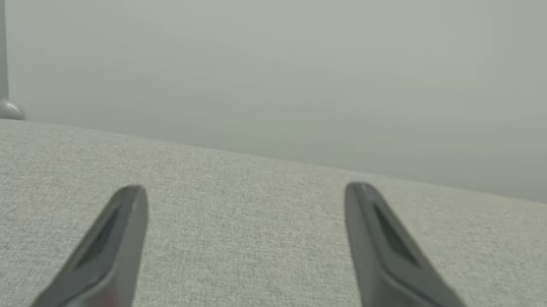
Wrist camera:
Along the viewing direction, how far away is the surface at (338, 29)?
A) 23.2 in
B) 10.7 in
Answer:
A)
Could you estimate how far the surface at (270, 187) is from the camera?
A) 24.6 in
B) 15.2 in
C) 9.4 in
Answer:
B)
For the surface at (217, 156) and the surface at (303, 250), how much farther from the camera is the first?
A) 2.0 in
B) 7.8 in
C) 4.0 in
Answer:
C)
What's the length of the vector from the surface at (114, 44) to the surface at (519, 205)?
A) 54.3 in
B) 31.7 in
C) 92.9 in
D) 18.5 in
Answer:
D)
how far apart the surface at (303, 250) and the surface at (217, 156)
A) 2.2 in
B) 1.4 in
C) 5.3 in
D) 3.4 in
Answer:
C)
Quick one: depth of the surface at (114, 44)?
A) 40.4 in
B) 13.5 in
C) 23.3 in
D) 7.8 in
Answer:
C)
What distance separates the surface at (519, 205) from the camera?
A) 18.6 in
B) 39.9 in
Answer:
A)
